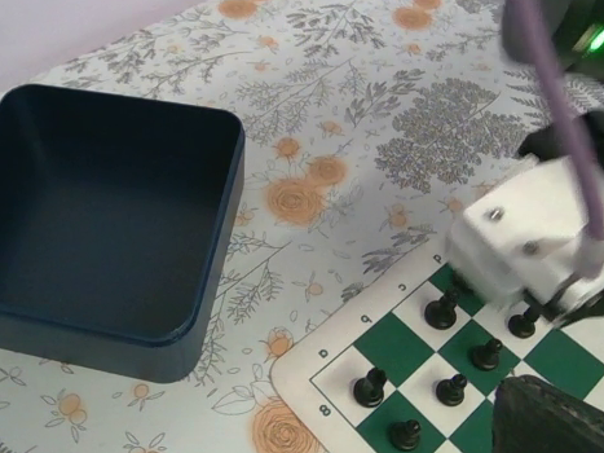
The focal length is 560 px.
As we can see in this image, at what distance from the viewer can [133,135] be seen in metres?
0.41

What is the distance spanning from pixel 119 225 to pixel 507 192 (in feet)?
0.85

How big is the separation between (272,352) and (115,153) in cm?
19.9

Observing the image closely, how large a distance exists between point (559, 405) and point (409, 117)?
434mm

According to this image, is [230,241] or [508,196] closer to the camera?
[508,196]

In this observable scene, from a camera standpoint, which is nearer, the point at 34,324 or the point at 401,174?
the point at 34,324

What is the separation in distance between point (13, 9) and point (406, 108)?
355mm

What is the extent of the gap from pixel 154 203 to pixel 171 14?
10.63 inches

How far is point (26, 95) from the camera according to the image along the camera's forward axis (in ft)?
1.29

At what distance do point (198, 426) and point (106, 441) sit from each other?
0.173 feet

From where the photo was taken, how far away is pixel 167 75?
1.652 ft

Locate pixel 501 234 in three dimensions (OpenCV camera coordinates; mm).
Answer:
(85, 3, 258)

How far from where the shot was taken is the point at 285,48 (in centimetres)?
54.2

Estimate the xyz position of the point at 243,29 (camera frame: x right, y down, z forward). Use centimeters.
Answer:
(-5.9, -19.9, 55.6)

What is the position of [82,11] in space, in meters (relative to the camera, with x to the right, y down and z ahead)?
(-0.208, -0.204, 0.499)

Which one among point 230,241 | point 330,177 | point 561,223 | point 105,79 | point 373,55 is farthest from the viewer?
point 373,55

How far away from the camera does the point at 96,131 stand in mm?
415

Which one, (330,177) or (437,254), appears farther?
(330,177)

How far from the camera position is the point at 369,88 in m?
0.52

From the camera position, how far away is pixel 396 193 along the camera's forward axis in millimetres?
443

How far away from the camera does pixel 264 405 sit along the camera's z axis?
13.03 inches

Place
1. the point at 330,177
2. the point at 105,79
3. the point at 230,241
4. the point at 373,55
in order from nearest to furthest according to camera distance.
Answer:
the point at 230,241 < the point at 330,177 < the point at 105,79 < the point at 373,55

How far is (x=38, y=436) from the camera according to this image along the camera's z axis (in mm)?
303
